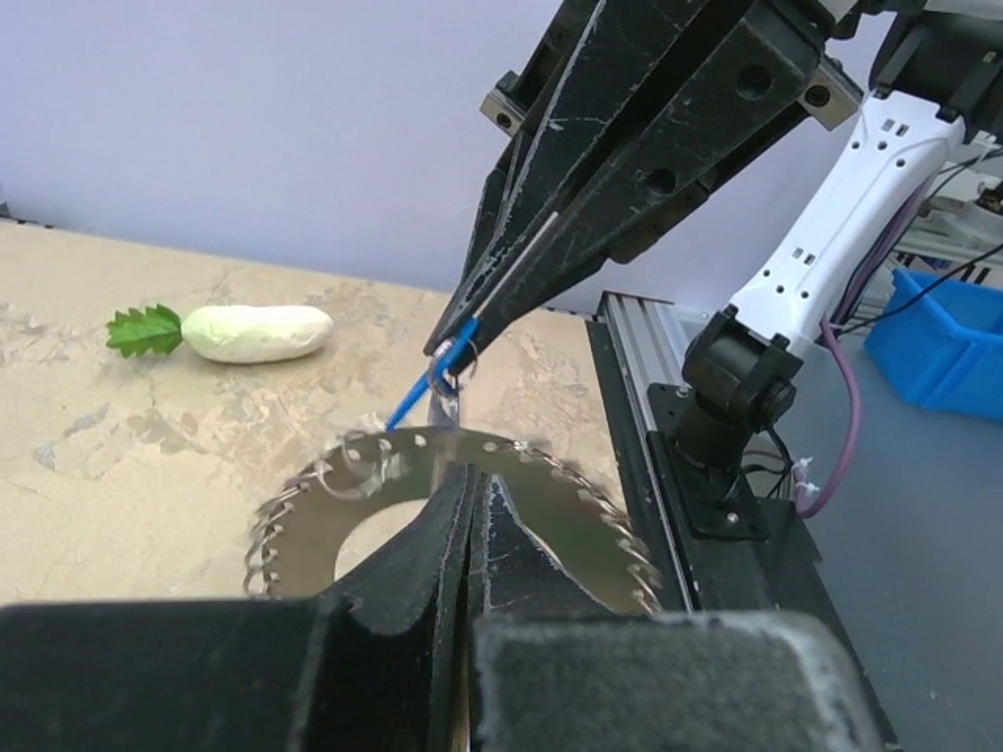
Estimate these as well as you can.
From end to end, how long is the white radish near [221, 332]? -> 12.6 cm
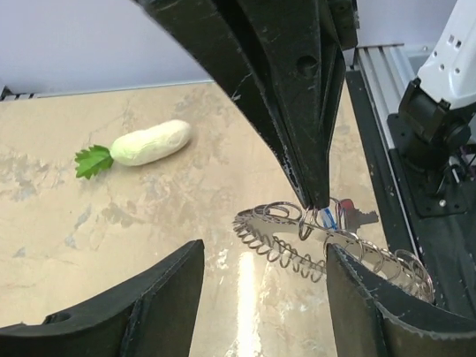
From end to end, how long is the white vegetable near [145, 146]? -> 12.7 cm
